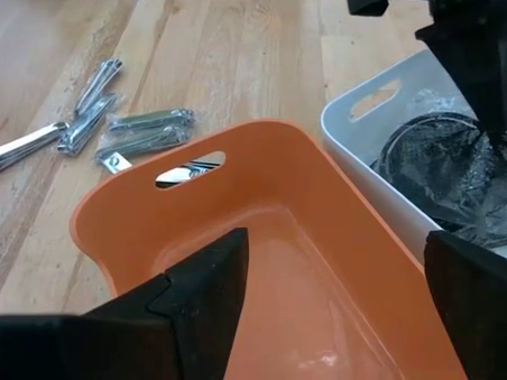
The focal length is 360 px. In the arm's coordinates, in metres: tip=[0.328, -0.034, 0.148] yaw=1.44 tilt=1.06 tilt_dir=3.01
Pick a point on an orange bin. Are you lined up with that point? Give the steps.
Orange bin: pixel (140, 206)
Going straight down, the gripper lands at: (317, 359)
Offset right in the picture ≈ -0.109 m
Offset up in the picture ≈ 0.074 m
Picture right, in the arm's axes = (cos(yaw), sin(yaw)) = (cos(1.44), sin(1.44)) = (0.130, 0.991)
Picture up, in the arm's axes = (-sin(yaw), cos(yaw)) = (-0.991, 0.130)
Move = offset right × picture right + offset up × picture up = -0.109 × (0.130, 0.991) + 0.074 × (-0.991, 0.130) = (-0.088, -0.098) m
Goal = tip + move = (0.328, -0.034) + (-0.088, -0.098) = (0.240, -0.132) m
Distance to move = √((-0.088)² + (-0.098)²) = 0.132 m
Lined up (within 0.02 m)? 0.132 ≥ 0.02, so no
